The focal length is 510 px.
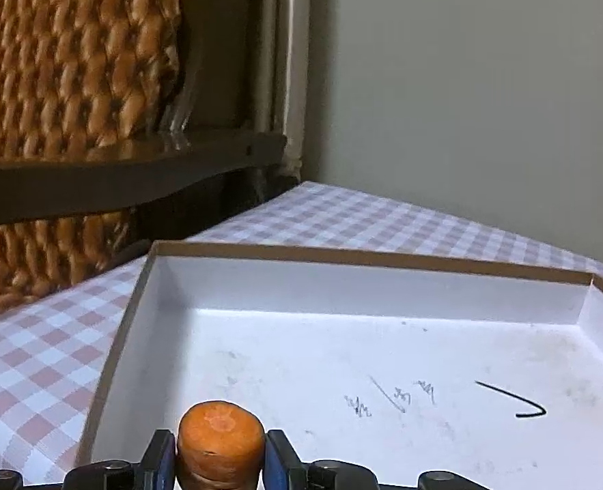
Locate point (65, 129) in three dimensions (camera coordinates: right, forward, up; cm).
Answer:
(-30.8, 62.2, 16.4)

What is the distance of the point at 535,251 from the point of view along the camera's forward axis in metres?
0.538

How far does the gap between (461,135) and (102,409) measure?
0.581m

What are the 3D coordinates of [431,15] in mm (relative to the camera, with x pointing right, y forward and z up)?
(176, 607, 301)

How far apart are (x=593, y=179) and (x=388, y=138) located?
0.912ft

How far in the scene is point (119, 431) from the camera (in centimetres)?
17.4

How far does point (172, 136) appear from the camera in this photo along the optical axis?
1.811 ft

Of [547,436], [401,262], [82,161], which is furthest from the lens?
[82,161]

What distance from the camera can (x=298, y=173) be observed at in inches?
28.43

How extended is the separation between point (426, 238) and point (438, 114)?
0.205m

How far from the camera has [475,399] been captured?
0.262 meters

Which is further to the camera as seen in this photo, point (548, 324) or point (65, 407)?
point (548, 324)

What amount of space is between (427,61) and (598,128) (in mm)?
234

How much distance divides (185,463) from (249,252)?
19.3 centimetres

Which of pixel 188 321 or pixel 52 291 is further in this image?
pixel 52 291

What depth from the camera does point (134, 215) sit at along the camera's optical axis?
57.5 cm

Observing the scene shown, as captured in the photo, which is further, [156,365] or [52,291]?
[52,291]

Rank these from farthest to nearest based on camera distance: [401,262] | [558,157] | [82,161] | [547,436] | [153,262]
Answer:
[558,157]
[82,161]
[401,262]
[153,262]
[547,436]

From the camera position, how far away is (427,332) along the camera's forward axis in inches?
12.80

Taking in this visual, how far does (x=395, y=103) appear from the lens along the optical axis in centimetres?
66.3

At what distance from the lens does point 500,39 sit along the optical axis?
1.877 feet

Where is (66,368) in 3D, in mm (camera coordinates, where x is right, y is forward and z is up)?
(-126, 248, -65)

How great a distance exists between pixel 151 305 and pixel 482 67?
0.517 m
